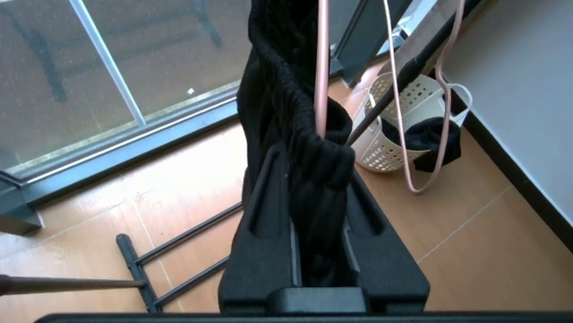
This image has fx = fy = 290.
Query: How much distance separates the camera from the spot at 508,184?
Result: Its depth is about 155.0 centimeters.
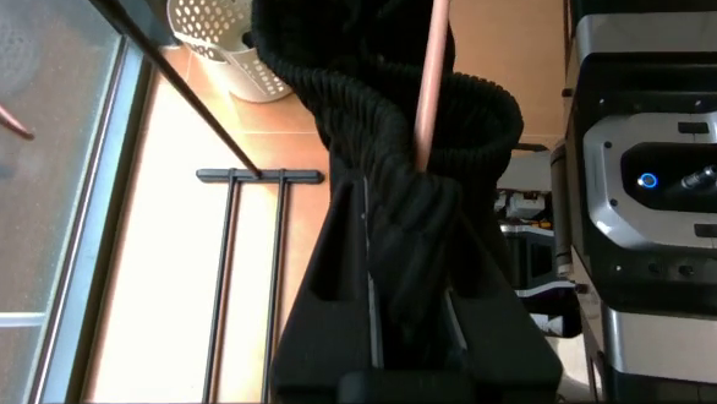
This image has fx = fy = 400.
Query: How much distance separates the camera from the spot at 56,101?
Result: Its depth is about 115.7 centimeters.
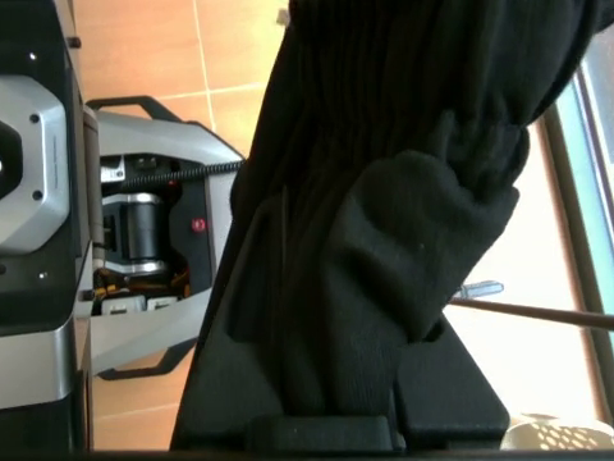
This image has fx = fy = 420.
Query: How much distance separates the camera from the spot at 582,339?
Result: Its depth is about 113.0 centimeters.
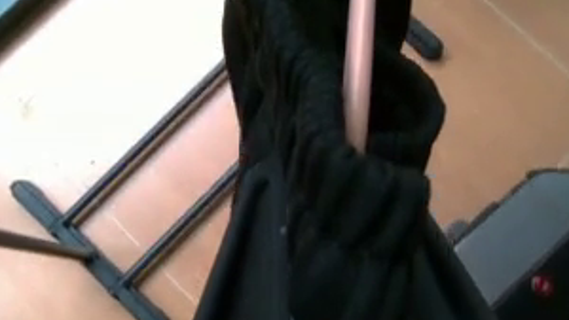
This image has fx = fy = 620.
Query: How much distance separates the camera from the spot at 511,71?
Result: Its depth is about 125.4 centimeters.
